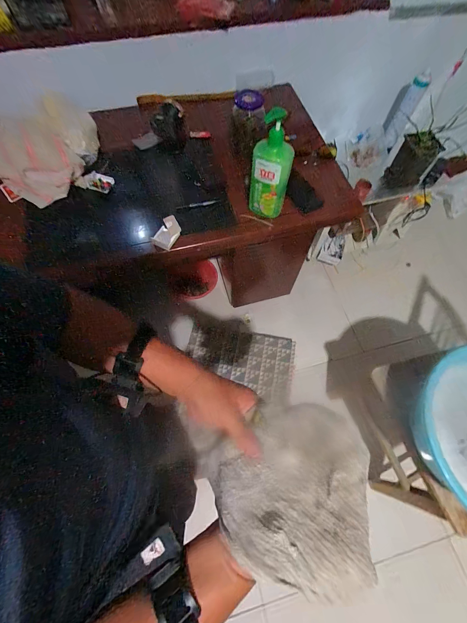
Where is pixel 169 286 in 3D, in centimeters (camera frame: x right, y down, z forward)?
(-32.7, -12.5, 135.0)

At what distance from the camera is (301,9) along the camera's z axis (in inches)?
33.86

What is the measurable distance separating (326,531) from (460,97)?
177.9 centimetres

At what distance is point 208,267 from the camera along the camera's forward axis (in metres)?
1.31

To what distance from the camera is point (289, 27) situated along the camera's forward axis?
2.769 feet

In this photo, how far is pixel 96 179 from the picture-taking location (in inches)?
31.82

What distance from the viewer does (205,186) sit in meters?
1.05

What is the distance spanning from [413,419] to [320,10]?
1354 mm

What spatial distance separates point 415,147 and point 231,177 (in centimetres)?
77.1

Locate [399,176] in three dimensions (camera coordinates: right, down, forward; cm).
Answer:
(72.4, -58.8, 115.6)

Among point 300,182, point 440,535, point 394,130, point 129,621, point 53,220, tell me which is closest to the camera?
point 129,621

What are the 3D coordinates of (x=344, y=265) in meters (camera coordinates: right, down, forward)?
(0.685, -0.285, 1.635)

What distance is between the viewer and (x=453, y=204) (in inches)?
62.65

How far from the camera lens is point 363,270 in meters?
1.61

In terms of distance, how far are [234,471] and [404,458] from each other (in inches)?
45.71

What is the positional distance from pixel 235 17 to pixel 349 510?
4.364 ft

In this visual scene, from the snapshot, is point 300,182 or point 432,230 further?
point 432,230

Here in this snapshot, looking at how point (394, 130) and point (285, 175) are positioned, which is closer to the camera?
point (285, 175)

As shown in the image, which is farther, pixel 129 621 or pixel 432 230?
pixel 432 230

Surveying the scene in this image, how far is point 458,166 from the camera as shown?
1.56 metres

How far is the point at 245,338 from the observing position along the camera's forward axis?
130.0 cm

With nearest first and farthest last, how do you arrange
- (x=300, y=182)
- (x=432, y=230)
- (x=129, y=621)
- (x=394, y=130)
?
(x=129, y=621) < (x=300, y=182) < (x=394, y=130) < (x=432, y=230)

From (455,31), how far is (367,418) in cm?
154.4
